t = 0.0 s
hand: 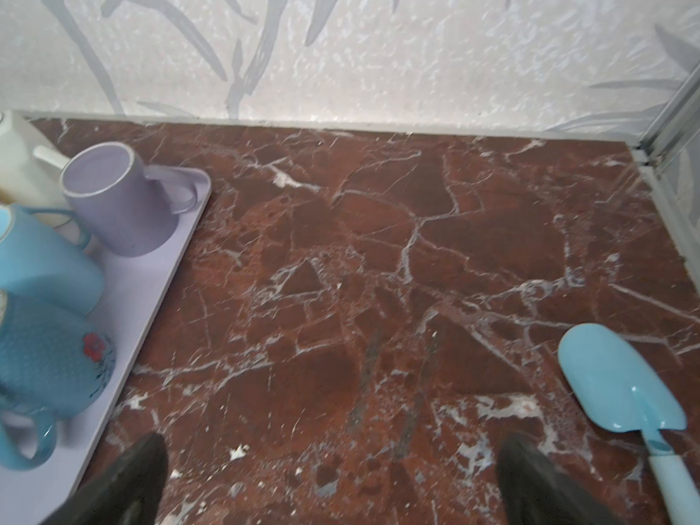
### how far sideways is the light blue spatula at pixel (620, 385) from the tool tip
right 23.6 centimeters

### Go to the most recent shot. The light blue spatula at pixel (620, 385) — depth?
26.5 centimeters

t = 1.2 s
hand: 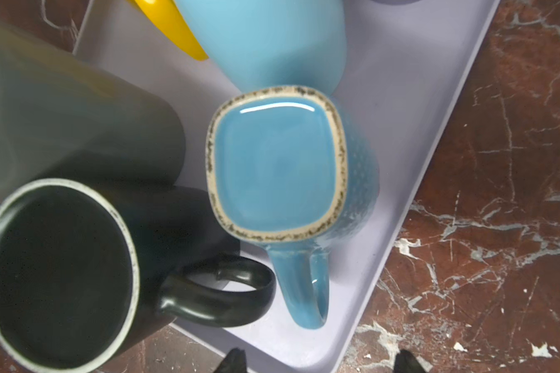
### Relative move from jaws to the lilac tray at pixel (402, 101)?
right 6.1 centimeters; up 5.9 centimeters; forward 13.6 centimeters

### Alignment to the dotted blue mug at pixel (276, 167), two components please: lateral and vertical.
left 1.2 centimeters; up 5.5 centimeters

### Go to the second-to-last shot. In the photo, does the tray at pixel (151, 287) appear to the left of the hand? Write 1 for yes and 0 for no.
1

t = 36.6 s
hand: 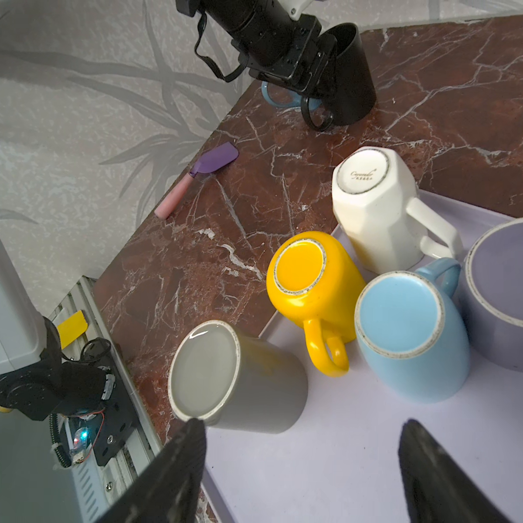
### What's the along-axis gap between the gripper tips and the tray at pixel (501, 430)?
8.3 centimeters

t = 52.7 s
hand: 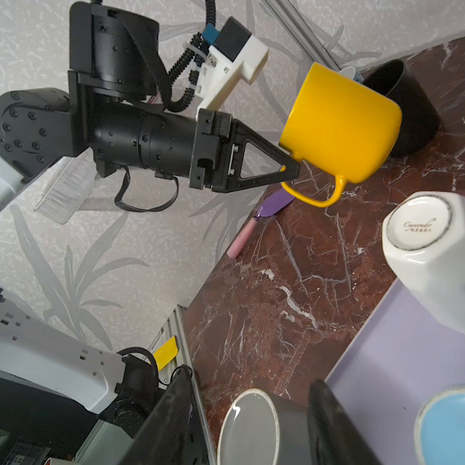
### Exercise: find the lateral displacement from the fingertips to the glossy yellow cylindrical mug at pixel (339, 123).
right 8.8 centimeters

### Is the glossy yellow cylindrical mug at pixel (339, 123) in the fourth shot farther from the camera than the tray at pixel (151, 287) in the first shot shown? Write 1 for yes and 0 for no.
0

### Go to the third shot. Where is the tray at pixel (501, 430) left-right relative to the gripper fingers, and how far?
right 15.8 centimeters

